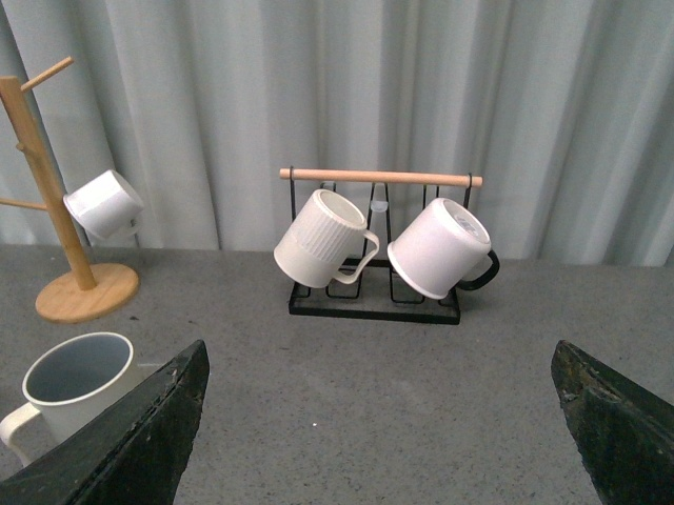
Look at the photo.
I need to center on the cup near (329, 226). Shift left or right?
Left

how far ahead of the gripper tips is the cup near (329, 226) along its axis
Roughly 13.7 in

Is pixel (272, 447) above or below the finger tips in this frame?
Below

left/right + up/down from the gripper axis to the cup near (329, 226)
Left 0.7 in and down 5.3 in

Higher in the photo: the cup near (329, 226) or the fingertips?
The cup near (329, 226)

